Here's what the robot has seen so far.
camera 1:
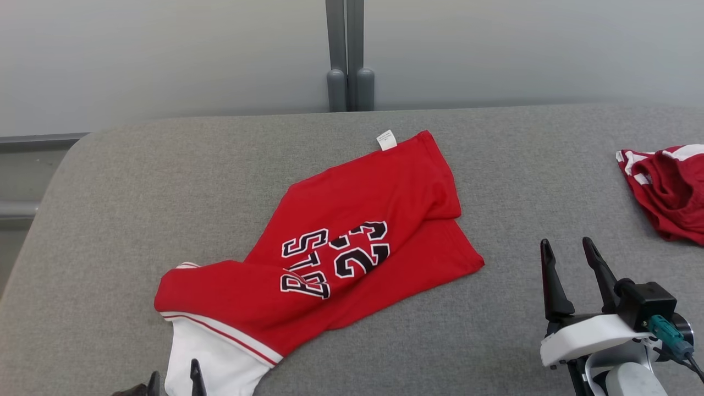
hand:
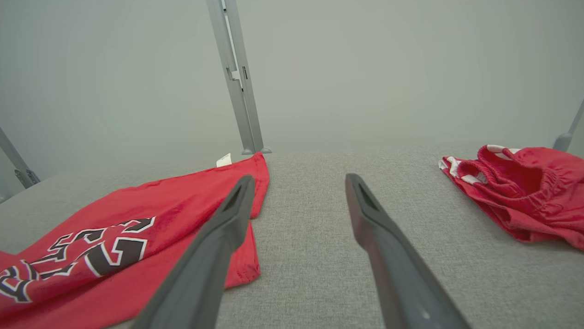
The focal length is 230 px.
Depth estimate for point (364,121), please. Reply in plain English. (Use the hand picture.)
Roughly 698 mm.

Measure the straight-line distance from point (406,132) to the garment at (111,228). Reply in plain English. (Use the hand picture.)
Around 740 mm.

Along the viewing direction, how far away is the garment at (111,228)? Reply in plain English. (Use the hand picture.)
Close to 239 mm.

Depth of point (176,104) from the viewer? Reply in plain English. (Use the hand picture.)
731 mm or so.

